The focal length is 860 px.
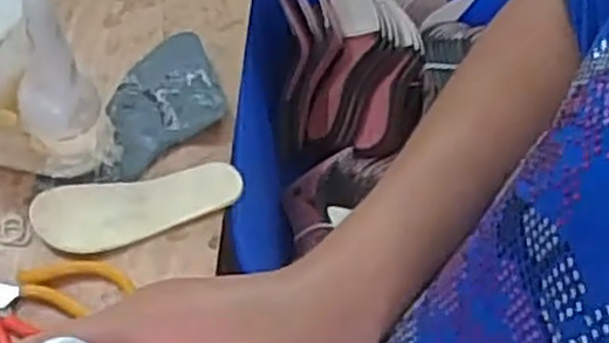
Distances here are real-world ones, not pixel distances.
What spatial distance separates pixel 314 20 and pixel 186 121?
323 millimetres

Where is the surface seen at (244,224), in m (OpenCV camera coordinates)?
(-0.069, 0.060, 0.988)

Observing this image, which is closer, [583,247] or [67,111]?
[583,247]

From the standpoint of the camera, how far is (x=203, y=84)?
82.9 cm

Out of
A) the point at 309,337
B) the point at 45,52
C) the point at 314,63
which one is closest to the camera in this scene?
the point at 309,337

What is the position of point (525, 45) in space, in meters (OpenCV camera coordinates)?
(0.104, -0.059, 0.405)

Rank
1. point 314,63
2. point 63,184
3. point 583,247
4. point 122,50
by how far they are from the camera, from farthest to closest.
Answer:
point 314,63 → point 122,50 → point 63,184 → point 583,247

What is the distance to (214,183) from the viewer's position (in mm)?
792

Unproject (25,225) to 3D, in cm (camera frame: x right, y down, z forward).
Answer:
(-24.6, 4.7, 76.1)

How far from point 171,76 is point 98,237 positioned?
0.173 m

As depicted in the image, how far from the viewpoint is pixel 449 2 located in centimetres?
116.1

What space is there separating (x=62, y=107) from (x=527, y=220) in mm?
573

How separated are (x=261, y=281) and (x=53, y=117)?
0.477m

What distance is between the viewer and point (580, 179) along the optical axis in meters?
0.225

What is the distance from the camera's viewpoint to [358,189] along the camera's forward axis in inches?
40.42

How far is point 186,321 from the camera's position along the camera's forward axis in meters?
0.301

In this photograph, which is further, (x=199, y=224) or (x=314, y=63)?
(x=314, y=63)

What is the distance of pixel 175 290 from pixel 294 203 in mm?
710

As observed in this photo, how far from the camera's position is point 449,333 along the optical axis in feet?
0.921

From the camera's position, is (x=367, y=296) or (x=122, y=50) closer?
(x=367, y=296)

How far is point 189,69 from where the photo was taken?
83.4cm

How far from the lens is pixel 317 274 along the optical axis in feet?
1.068
